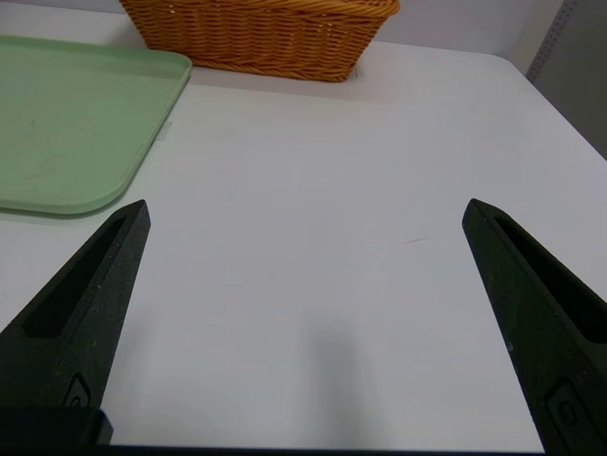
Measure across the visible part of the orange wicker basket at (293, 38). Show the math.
Actual span ≈ 23.9 cm
Opposite edges: (145, 40), (370, 40)
Span in the image = 370 − 145 = 225 px
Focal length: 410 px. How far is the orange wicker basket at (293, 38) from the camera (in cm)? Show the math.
Depth = focal length × actual span / span in the image = 410 × 23.9 / 225 = 43.6 cm
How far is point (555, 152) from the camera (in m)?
0.38
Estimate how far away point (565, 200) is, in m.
0.32
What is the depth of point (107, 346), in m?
0.09
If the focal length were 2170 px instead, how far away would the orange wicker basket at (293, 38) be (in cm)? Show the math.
Depth = focal length × actual span / span in the image = 2170 × 23.9 / 225 = 230.5 cm
